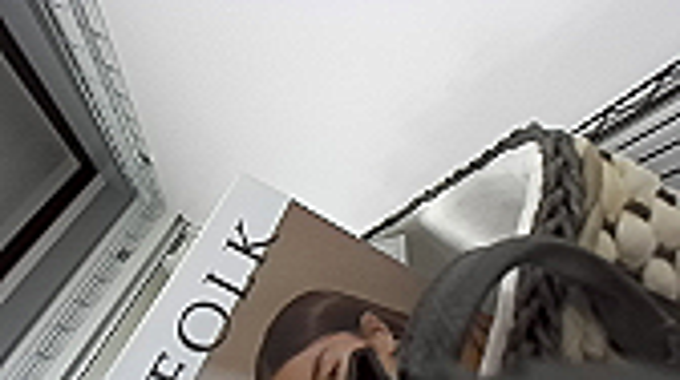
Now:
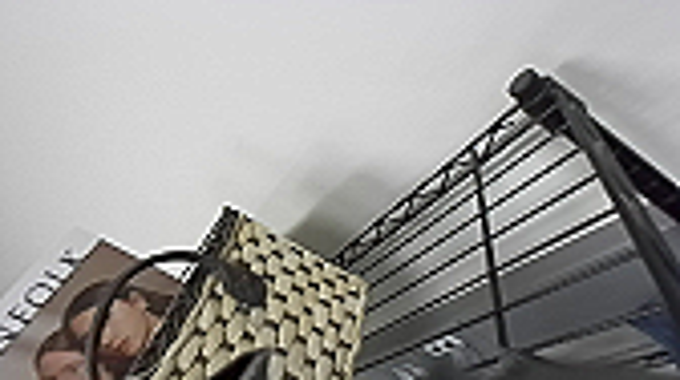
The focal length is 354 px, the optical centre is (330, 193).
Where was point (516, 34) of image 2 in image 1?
out of view
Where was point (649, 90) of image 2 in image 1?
out of view
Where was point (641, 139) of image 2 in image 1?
out of view
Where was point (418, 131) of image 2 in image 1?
out of view
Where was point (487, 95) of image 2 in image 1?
out of view
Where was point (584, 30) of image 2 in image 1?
out of view
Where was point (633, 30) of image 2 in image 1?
out of view
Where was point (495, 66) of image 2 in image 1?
out of view
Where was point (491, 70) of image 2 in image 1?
out of view
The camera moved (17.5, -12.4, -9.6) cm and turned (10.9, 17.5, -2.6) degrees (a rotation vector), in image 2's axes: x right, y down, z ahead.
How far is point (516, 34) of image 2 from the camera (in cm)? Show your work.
Same point in image 1: out of view, so can't triangulate
Depth ≈ 33.3 cm
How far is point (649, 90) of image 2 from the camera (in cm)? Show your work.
Same point in image 1: out of view, so can't triangulate
Depth ≈ 32.7 cm
